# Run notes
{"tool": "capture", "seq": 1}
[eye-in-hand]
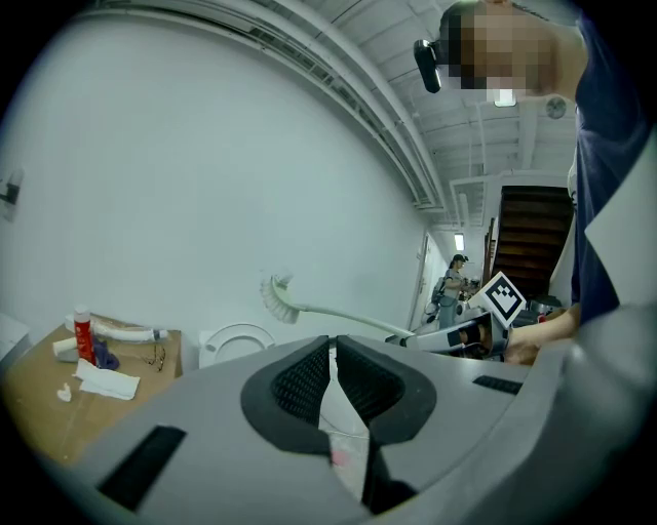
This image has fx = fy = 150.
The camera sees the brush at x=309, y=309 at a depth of 0.3 meters.
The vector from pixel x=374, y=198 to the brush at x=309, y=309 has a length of 1.6 meters.
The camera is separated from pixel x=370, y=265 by 1.6 meters.
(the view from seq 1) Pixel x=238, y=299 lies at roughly 0.8 meters from the camera.
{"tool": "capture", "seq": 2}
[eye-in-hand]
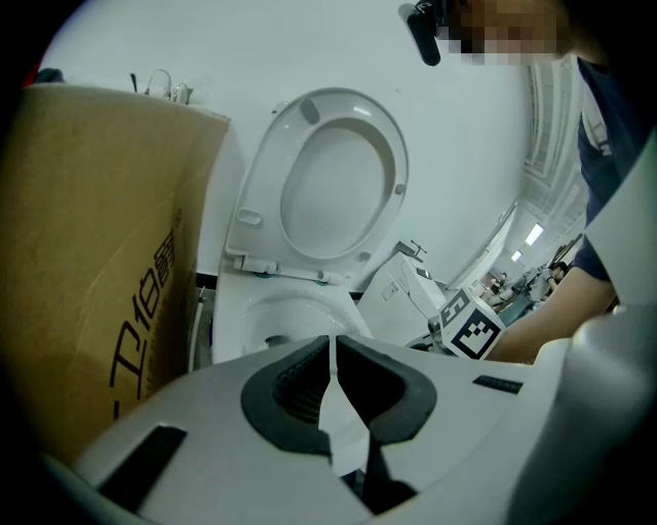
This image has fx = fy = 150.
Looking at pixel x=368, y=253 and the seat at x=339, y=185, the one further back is pixel x=368, y=253.
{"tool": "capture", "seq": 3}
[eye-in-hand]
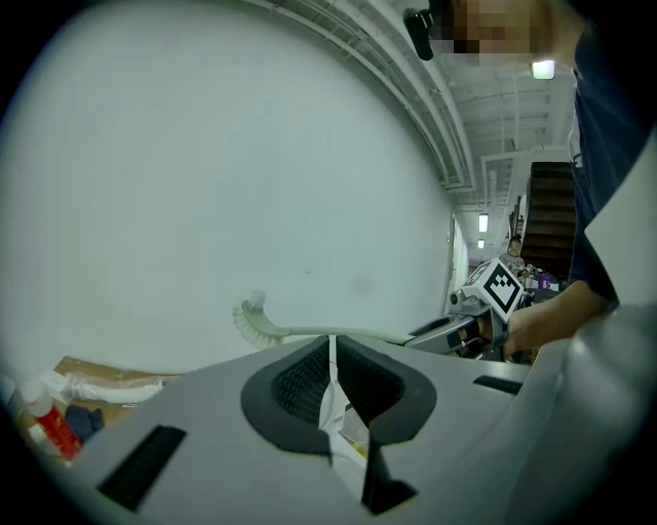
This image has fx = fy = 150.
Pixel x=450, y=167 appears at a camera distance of 1.7 meters.
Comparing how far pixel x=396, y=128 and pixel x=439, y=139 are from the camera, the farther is pixel x=439, y=139.
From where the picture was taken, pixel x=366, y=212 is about 0.8 meters away.
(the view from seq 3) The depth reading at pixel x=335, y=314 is 0.7 meters.
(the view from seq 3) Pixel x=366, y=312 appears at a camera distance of 0.9 meters.
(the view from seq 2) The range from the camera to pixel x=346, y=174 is 0.3 meters.
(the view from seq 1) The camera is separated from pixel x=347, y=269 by 1.3 meters.
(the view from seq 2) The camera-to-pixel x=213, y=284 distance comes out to 0.6 meters.
